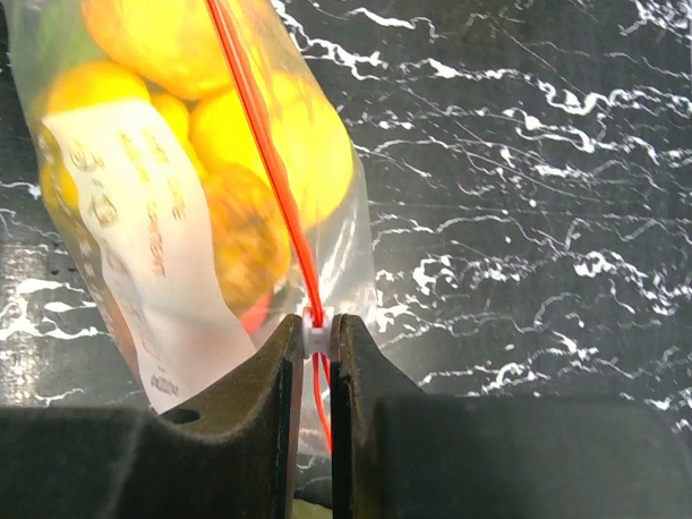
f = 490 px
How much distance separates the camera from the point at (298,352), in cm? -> 11.7 centimetres
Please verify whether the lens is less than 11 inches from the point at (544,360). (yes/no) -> no
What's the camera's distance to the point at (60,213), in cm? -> 17.8 centimetres
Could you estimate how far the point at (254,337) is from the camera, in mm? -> 164 millimetres
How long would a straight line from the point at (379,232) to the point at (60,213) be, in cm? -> 27.5 centimetres
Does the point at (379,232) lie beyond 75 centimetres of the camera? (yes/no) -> no
